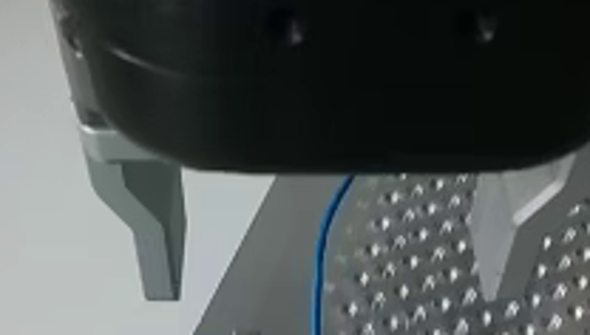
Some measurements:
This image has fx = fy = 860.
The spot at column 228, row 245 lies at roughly 45.0 centimetres from the camera.
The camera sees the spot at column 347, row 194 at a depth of 45.7 centimetres.
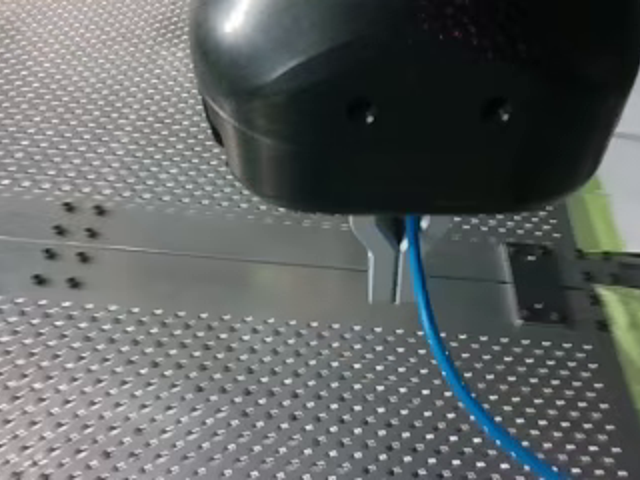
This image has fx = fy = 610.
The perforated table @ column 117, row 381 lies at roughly 50.7 centimetres from the camera.
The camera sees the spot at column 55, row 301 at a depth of 55.2 centimetres.
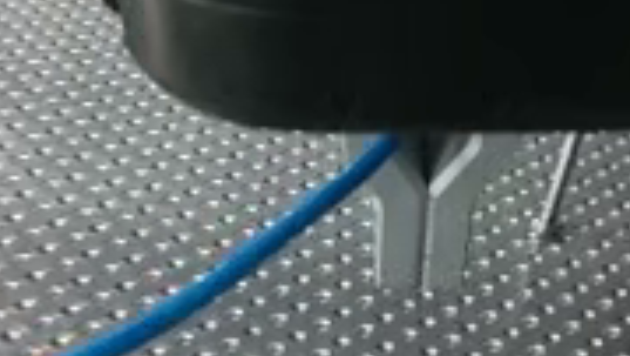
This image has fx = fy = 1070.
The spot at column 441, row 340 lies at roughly 48.5 centimetres from the camera.
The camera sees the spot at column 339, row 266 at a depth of 52.0 centimetres.
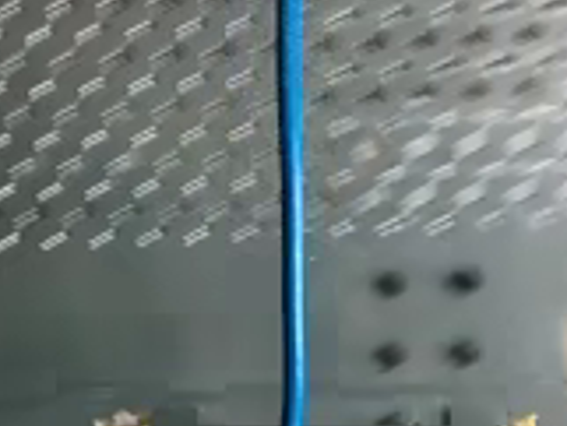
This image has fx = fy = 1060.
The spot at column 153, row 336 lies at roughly 44.2 centimetres from the camera.
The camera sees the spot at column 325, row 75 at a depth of 42.4 centimetres.
